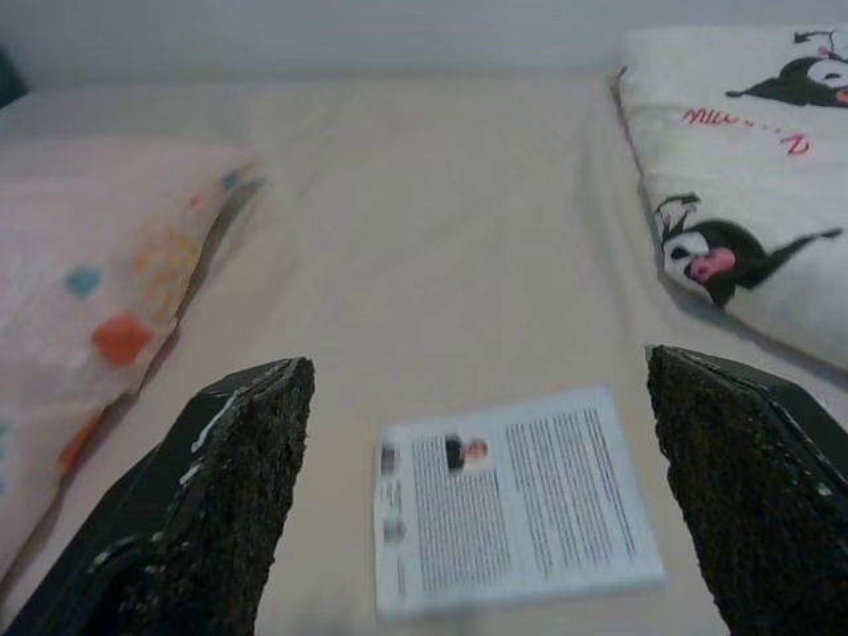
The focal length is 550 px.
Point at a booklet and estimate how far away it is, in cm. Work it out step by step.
Position in the image: (516, 496)
Edges: (374, 520), (634, 486)
Span in pixels = √((634 - 374)² + (520 - 486)²) = 262 px
Real span ≈ 19.2 cm
Distance = focal length · real span / span in pixels = 550 · 19.2 / 262 = 40.3 cm
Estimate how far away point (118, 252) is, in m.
0.515
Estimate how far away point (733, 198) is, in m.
0.546
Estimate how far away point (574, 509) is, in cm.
39.3
